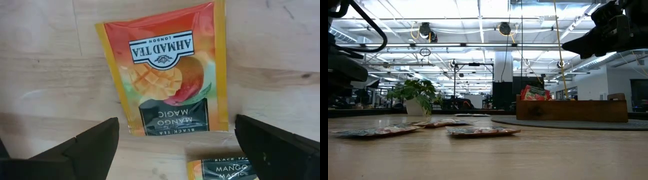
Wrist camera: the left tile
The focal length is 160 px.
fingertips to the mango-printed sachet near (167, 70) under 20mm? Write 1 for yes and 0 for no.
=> 0
